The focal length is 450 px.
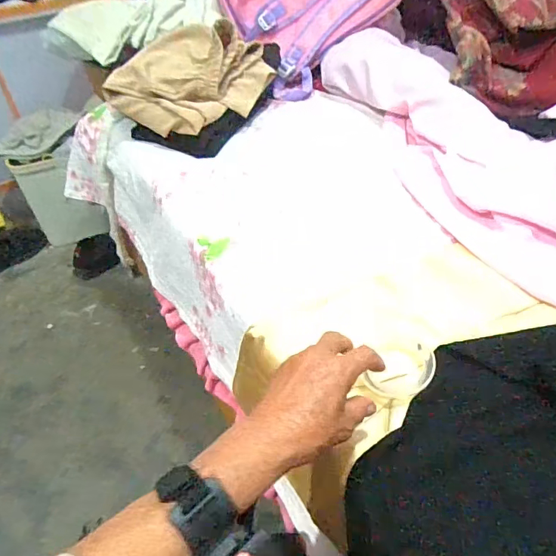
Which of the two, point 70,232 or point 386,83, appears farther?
point 70,232

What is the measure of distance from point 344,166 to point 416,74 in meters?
0.242

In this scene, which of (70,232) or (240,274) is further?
(70,232)

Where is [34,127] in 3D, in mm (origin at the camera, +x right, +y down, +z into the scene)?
(-696, -430, 1276)

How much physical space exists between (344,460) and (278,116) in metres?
0.698

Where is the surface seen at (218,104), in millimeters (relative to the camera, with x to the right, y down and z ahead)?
(-108, -313, 801)

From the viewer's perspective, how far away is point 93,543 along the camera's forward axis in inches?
10.57

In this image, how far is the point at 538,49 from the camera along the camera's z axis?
31.76 inches

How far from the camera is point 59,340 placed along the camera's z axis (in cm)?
116.8

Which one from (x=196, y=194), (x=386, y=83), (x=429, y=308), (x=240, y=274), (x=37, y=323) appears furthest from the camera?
(x=37, y=323)

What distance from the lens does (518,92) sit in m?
0.774

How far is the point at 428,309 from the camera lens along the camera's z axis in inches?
21.43

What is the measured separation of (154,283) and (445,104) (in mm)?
621

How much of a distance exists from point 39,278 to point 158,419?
2.031ft

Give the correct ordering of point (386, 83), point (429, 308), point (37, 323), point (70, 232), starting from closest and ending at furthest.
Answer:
point (429, 308), point (386, 83), point (37, 323), point (70, 232)

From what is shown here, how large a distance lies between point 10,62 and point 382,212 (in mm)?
1263

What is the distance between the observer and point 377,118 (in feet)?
2.907

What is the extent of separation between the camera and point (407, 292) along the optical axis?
0.569m

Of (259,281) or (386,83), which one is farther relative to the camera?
(386,83)

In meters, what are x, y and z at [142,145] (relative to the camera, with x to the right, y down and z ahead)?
(-0.256, -0.251, 0.845)

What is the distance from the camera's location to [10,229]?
1450mm

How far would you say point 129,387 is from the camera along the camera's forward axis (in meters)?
1.054

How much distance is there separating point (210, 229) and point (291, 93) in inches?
17.89
